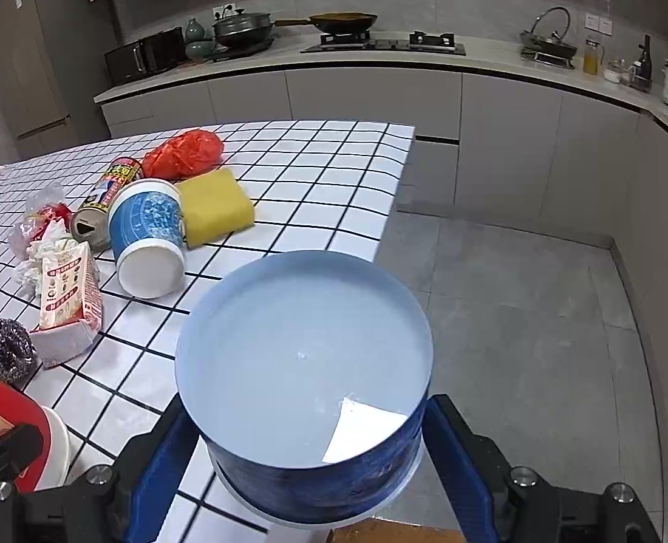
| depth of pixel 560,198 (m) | 1.48 |
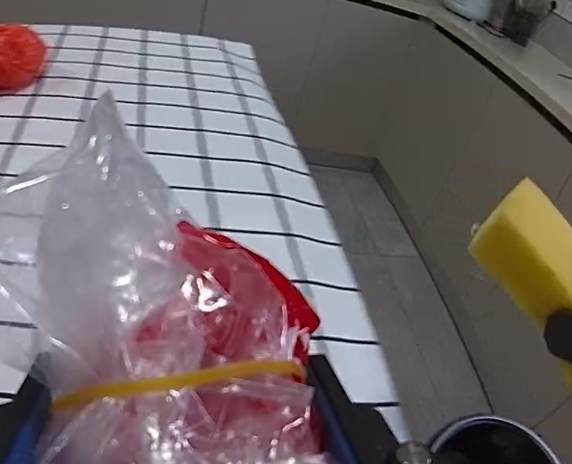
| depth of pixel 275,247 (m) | 0.28 |
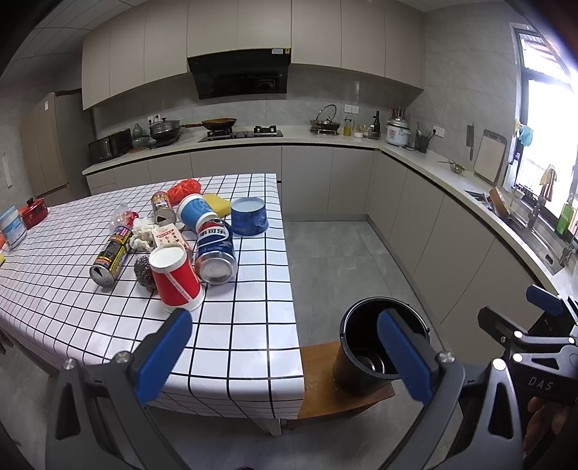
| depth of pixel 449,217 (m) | 0.97 |
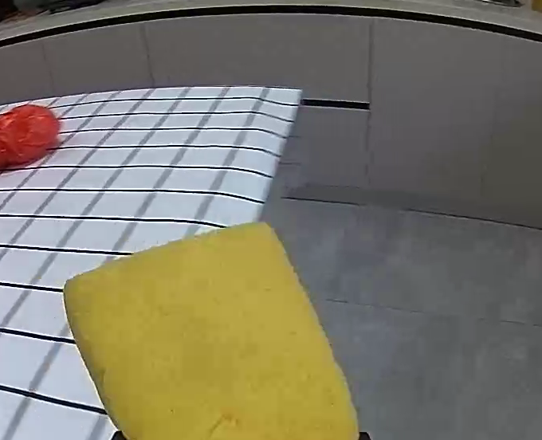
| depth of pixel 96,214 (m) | 0.35 |
